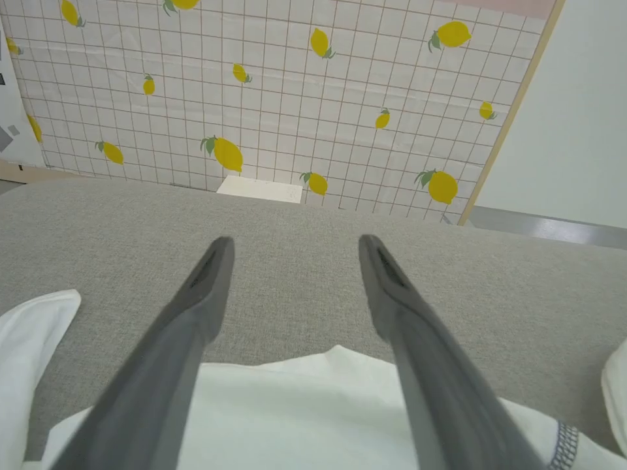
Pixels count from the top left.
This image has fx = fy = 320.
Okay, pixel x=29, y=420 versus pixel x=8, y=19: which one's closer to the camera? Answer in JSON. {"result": "pixel x=29, y=420"}
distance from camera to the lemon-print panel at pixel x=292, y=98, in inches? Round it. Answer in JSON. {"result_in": 30}
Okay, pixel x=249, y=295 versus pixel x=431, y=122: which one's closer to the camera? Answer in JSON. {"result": "pixel x=249, y=295"}
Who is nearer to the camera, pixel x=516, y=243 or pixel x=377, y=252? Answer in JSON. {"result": "pixel x=377, y=252"}
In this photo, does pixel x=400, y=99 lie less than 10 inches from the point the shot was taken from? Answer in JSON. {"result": false}
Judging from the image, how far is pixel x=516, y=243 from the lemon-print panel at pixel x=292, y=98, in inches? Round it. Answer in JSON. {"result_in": 23}
